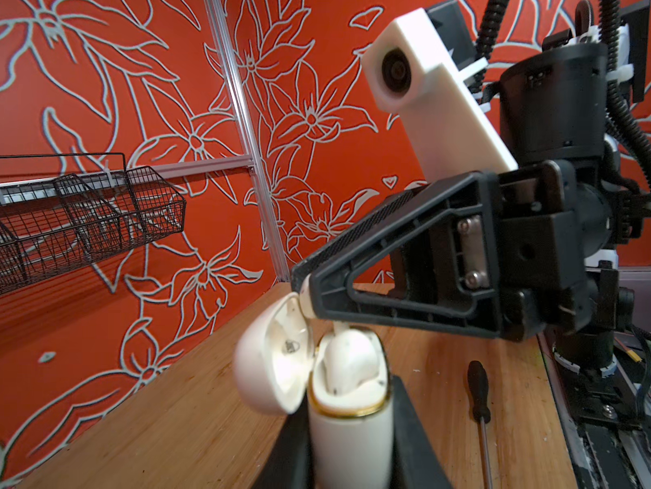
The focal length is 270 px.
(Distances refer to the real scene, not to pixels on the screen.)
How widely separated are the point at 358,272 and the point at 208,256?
756 mm

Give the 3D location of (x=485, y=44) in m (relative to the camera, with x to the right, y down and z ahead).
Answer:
(0.083, -0.097, 0.132)

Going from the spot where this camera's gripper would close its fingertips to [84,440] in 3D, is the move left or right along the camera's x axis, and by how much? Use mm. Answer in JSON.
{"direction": "left", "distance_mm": 405}

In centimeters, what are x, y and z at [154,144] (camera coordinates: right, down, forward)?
(-39.2, -21.9, 66.5)

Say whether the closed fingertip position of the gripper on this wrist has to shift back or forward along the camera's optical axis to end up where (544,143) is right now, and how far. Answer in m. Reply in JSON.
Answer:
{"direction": "forward", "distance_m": 0.054}

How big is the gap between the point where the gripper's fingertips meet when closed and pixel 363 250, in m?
0.047

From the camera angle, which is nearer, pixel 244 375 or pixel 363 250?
pixel 244 375

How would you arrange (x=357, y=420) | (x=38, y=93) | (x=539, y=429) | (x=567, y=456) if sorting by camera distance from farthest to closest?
(x=38, y=93) → (x=539, y=429) → (x=567, y=456) → (x=357, y=420)

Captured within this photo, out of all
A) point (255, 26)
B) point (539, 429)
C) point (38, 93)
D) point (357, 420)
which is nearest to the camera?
point (357, 420)

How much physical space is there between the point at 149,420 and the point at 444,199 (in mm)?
608

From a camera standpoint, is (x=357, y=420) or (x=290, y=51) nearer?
(x=357, y=420)

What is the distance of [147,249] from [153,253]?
15 mm

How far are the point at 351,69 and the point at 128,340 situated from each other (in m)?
0.775

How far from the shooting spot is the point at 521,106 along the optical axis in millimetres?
156

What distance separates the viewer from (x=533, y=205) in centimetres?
10.4

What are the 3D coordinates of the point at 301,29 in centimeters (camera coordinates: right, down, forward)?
(-6.2, -53.4, 71.6)

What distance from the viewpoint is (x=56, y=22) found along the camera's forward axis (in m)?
0.523

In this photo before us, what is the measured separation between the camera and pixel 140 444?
0.461 meters

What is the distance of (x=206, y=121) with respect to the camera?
2.562ft

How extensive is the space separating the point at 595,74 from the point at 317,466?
21.4 centimetres

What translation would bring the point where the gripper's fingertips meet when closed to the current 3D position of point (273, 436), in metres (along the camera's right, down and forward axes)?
(-0.080, 0.207, 0.311)

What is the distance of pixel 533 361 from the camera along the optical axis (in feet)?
1.289

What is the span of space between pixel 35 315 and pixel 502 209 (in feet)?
2.282

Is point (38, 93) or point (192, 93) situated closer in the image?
point (38, 93)

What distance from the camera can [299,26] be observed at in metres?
0.716

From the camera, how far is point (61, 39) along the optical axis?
52.8cm

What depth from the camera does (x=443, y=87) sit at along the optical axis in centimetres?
12.2
